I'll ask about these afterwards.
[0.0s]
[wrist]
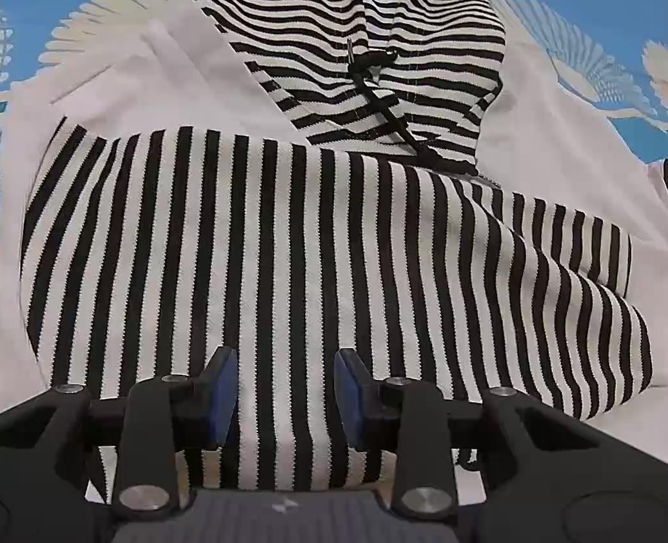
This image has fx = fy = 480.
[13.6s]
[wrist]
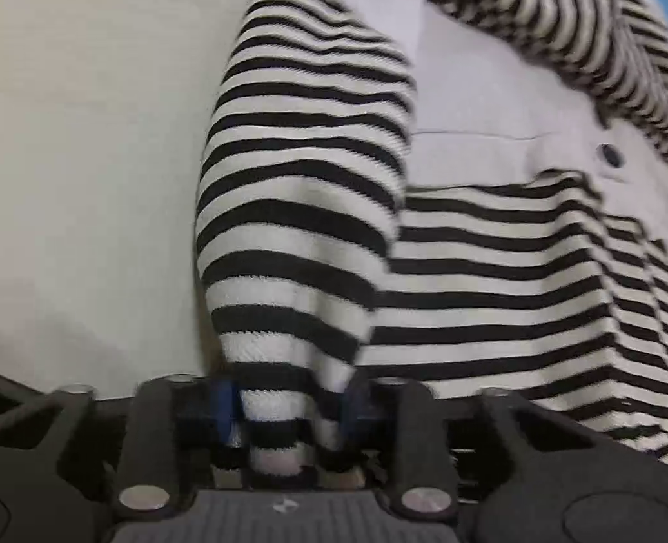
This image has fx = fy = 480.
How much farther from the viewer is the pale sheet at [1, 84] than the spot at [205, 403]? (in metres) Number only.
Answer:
0.068
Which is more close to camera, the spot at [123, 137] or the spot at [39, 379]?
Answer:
spot at [39, 379]
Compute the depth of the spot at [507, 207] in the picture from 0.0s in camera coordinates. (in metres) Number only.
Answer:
0.273
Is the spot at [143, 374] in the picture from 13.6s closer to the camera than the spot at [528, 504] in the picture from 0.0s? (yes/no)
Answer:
no
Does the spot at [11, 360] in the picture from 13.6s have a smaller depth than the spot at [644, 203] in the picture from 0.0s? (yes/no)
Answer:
yes
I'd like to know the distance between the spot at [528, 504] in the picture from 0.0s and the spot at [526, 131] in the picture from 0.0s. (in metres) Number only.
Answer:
0.316
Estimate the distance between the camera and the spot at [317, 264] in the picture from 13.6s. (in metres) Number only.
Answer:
0.145
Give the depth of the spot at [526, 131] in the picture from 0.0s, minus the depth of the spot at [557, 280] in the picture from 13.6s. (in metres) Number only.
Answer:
0.098
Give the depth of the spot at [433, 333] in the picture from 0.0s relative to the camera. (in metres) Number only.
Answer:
0.230
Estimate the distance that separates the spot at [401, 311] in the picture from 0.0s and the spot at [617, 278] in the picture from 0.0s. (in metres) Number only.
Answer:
0.156
